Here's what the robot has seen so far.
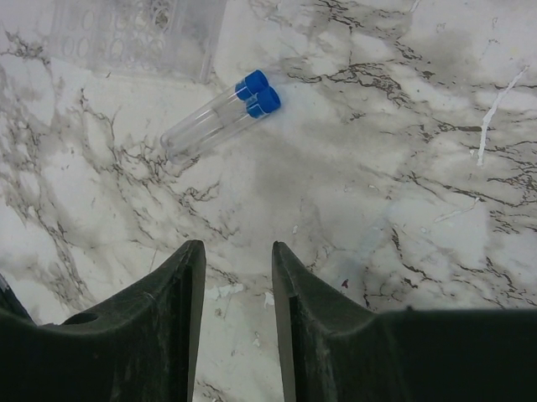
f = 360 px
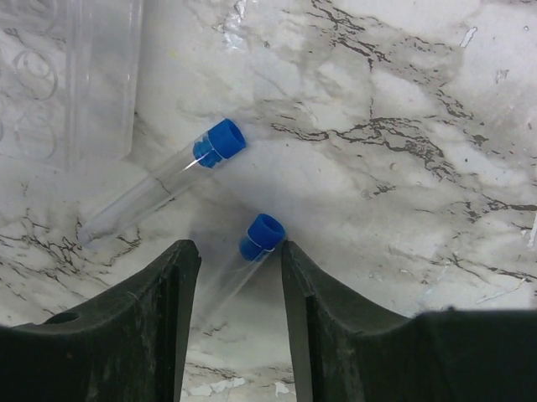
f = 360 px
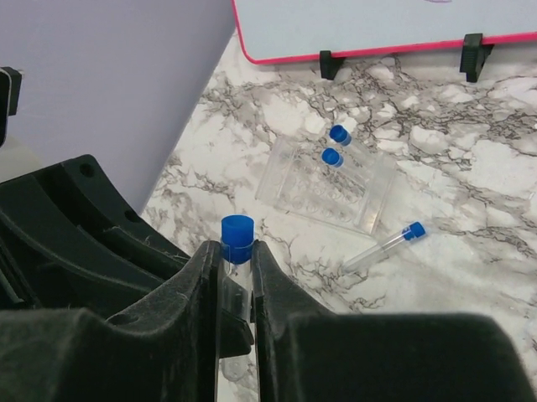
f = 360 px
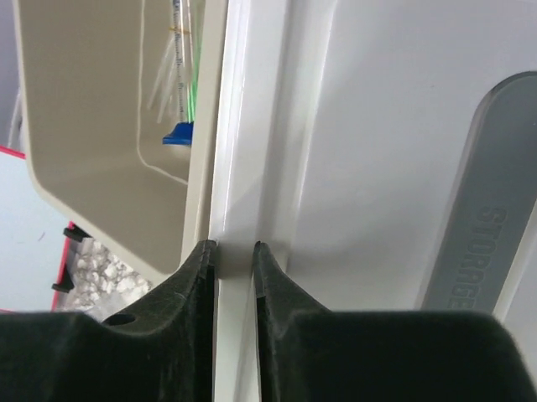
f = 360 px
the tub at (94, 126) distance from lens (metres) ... 0.302
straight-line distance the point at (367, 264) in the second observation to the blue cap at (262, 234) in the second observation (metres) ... 0.045
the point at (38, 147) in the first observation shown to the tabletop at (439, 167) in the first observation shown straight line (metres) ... 0.343
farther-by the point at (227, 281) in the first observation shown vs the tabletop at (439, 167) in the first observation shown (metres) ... 0.056
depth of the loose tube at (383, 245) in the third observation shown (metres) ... 0.342
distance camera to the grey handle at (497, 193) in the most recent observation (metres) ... 0.159
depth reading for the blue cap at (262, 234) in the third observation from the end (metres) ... 0.143
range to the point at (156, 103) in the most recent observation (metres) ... 0.336
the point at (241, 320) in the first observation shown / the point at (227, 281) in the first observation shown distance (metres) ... 0.024
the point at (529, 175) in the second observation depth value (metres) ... 0.133
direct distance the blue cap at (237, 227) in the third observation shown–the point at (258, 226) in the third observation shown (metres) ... 0.309
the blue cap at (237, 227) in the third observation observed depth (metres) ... 0.137
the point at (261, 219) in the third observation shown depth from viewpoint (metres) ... 0.444
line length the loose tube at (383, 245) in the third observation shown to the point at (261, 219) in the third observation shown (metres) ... 0.156
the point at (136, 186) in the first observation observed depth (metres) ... 0.266
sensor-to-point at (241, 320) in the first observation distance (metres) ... 0.218
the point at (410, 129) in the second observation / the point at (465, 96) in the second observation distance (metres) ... 0.020
